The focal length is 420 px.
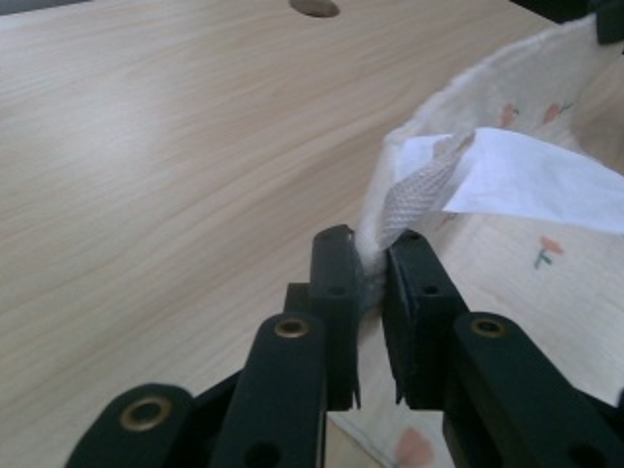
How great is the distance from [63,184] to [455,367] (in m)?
0.22

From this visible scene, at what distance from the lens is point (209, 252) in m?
0.20

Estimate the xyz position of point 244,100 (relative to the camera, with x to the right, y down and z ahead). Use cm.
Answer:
(-4.5, -9.1, 28.9)

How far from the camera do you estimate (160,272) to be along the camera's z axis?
194 millimetres

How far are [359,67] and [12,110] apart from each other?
9.43 inches

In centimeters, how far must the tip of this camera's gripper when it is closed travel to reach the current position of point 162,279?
11.3

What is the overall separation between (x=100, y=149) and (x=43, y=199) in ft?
0.14

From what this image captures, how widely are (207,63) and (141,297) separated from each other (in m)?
0.20

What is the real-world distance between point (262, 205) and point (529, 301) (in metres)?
0.15

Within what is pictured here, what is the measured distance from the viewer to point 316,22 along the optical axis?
0.38 meters

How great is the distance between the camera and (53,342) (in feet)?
0.55

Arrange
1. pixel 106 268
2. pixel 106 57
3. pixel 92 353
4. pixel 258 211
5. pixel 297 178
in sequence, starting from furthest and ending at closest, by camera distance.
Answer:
1. pixel 106 57
2. pixel 297 178
3. pixel 258 211
4. pixel 106 268
5. pixel 92 353

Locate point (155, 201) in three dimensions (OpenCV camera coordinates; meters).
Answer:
(-0.081, -0.017, 0.221)

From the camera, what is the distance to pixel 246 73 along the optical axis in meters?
0.31

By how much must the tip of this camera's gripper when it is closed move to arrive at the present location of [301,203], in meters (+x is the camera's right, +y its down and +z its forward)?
(-0.019, -0.024, 0.121)

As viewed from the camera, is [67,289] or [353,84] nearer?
[67,289]

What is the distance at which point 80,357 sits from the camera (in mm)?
165

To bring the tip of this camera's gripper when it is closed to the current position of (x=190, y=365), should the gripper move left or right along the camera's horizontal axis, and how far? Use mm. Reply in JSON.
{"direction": "left", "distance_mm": 62}

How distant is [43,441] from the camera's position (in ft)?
0.48

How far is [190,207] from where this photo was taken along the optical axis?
8.72 inches

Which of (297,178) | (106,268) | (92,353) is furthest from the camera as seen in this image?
(297,178)

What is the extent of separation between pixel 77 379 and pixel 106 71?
0.21 meters

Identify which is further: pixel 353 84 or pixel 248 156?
pixel 353 84

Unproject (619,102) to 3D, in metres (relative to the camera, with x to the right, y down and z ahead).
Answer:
(0.279, -0.120, 0.373)

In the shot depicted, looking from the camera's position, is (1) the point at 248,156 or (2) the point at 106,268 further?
(1) the point at 248,156

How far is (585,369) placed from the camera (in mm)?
194

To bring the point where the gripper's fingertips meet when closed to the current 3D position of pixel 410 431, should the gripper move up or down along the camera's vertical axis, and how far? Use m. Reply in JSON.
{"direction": "down", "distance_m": 0.071}
